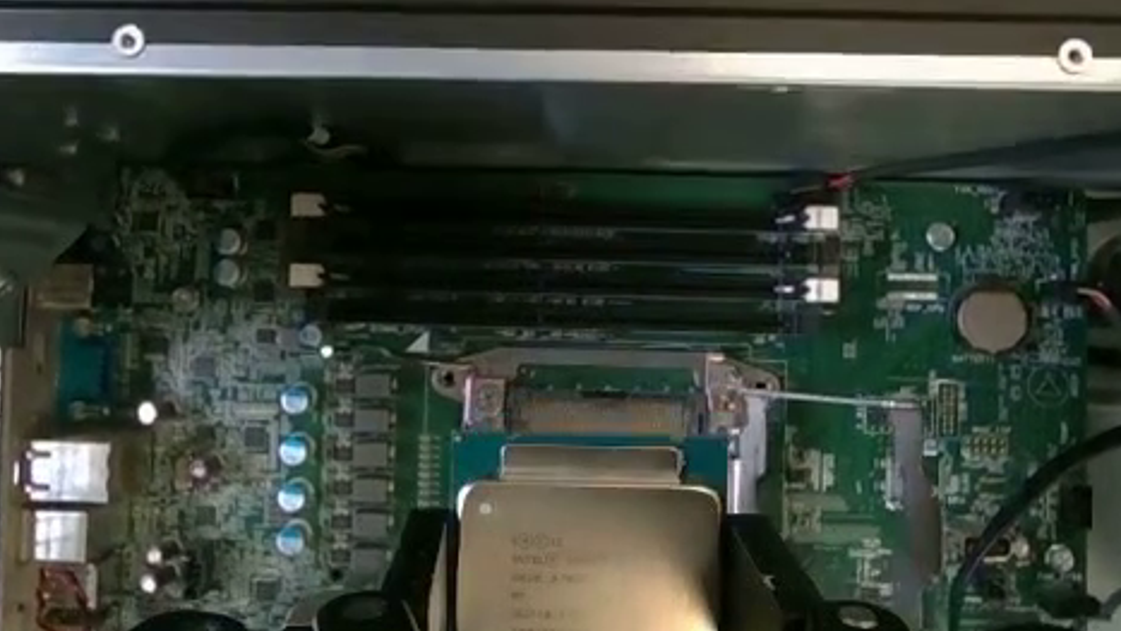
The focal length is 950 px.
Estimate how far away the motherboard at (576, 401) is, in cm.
28.7
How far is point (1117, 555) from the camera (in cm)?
29.3
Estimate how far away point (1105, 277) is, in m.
0.291
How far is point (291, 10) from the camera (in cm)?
14.1
